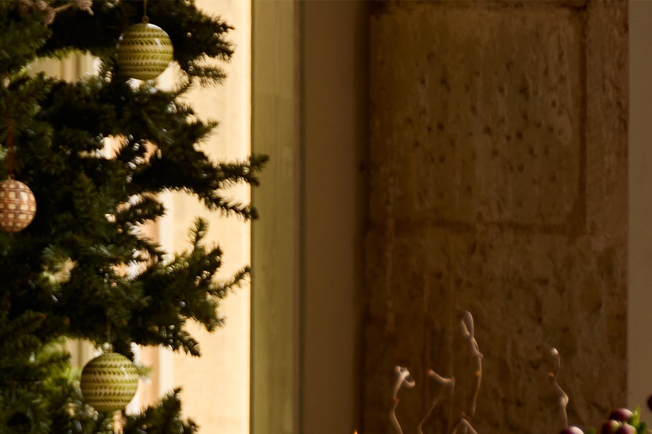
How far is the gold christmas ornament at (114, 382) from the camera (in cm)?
605.4
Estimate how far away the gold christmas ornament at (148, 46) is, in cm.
596.4
